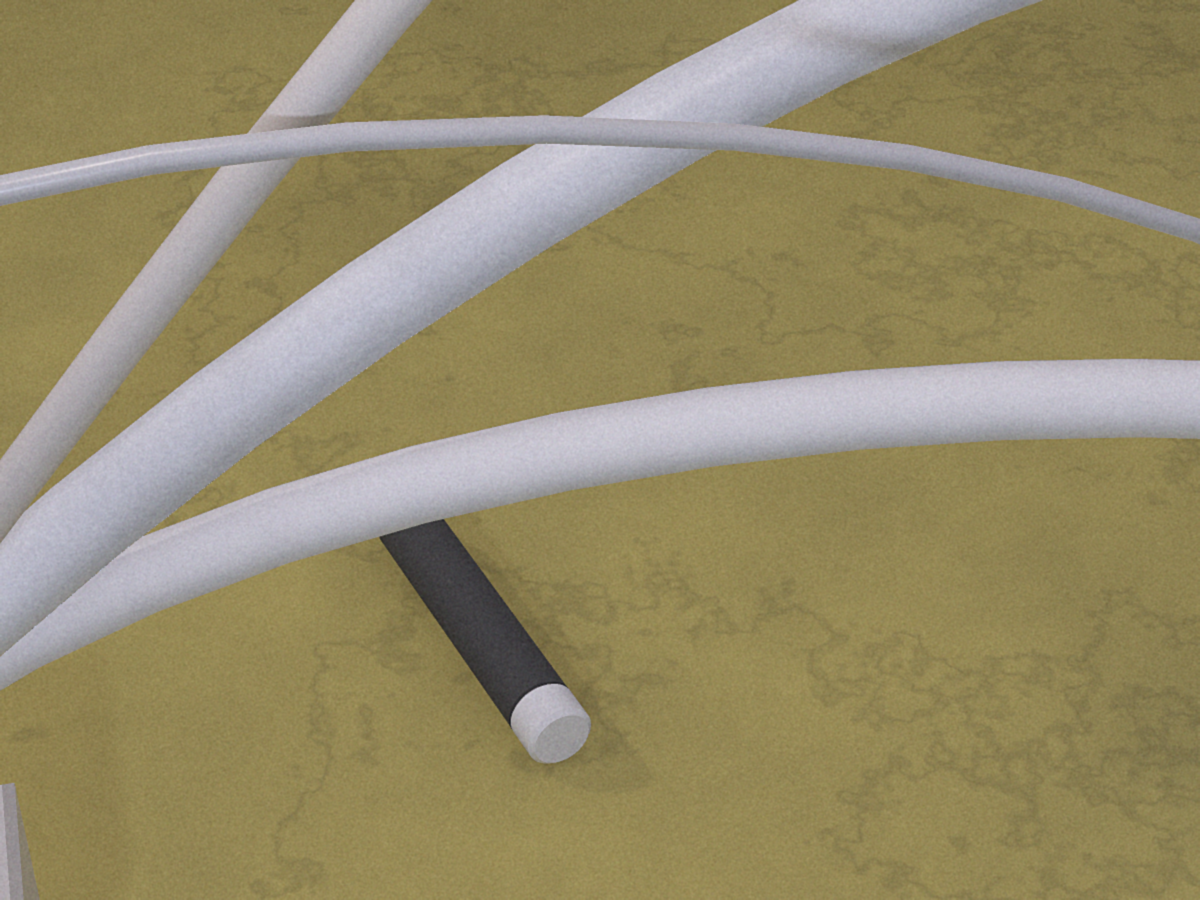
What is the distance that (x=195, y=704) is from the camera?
510 millimetres

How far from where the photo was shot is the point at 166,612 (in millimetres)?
533

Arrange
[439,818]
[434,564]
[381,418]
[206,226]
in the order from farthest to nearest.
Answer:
[381,418], [434,564], [439,818], [206,226]

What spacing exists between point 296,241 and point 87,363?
0.358 m

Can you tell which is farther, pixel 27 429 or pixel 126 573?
pixel 126 573

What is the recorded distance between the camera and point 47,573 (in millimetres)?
358

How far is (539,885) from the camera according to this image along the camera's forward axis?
471mm

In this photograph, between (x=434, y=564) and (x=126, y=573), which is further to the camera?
(x=434, y=564)

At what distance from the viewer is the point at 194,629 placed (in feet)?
1.734

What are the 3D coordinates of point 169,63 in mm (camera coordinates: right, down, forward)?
(-126, -113, 722)

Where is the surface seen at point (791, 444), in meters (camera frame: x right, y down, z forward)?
(0.028, -0.001, 0.358)

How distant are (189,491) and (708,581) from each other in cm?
20.2

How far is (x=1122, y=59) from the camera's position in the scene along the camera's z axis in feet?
2.364

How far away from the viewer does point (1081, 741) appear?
1.642 feet

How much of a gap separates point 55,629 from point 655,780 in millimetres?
157

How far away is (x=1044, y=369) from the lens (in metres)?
0.359

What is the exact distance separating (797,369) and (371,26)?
0.345 m
